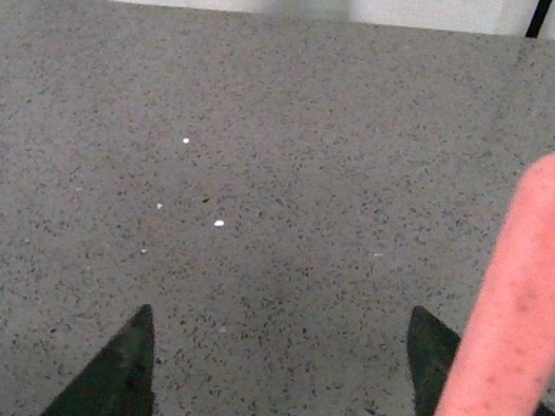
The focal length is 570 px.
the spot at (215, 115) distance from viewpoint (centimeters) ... 34.1
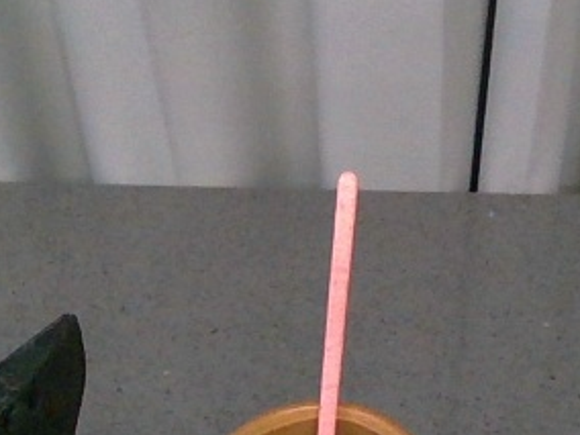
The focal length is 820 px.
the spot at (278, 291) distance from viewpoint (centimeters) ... 56.1
